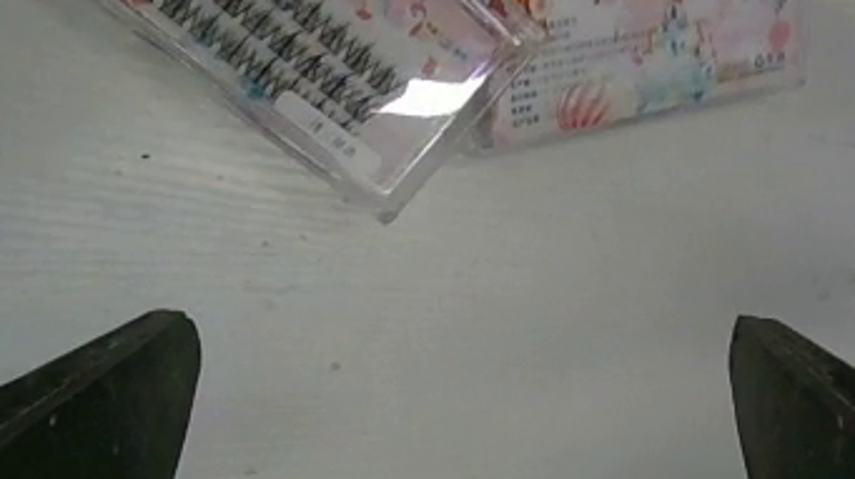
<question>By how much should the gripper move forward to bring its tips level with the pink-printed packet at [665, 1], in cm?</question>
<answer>14.0</answer>
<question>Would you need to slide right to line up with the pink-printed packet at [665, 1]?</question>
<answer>Yes.</answer>
